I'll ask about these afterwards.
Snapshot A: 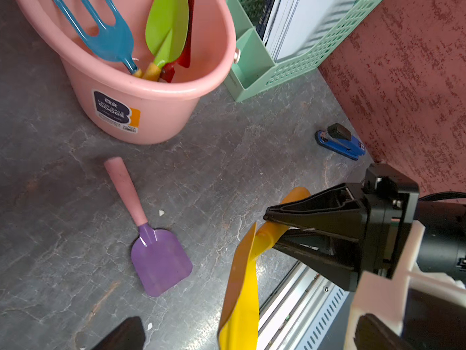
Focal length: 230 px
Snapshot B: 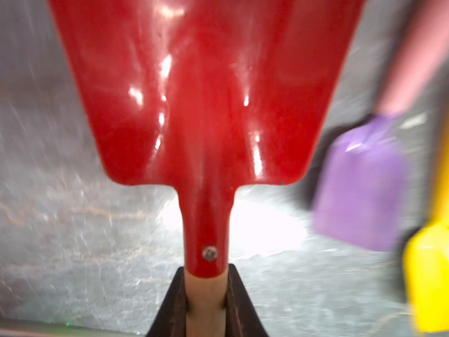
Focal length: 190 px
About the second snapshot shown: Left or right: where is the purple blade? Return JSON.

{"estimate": "right"}

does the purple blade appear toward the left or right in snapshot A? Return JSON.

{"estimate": "left"}

